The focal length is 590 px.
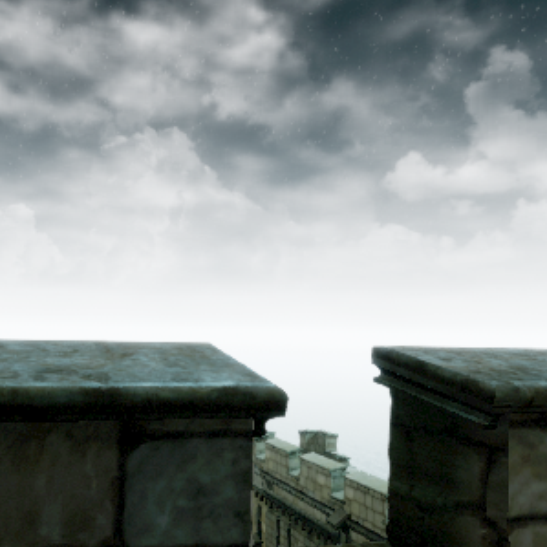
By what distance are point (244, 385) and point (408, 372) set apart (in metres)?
0.94

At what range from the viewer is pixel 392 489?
253 cm

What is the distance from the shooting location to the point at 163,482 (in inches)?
60.7

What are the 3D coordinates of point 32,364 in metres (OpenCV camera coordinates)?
(-0.72, 0.27, 1.61)

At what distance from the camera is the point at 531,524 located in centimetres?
209

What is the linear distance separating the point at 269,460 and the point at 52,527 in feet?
76.6

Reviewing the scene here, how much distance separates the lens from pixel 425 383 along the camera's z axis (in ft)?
7.55

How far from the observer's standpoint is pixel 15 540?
1351 millimetres

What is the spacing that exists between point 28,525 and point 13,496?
87 mm

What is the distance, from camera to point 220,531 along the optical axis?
1.60 metres

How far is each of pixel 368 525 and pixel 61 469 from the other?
58.6 feet

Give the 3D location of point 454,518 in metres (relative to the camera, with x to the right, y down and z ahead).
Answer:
(0.64, 0.91, 2.20)

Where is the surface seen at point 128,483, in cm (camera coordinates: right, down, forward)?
(-40, 58, 150)

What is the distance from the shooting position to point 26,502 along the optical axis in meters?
1.38

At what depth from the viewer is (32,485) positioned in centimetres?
139

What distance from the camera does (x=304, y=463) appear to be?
21105 mm
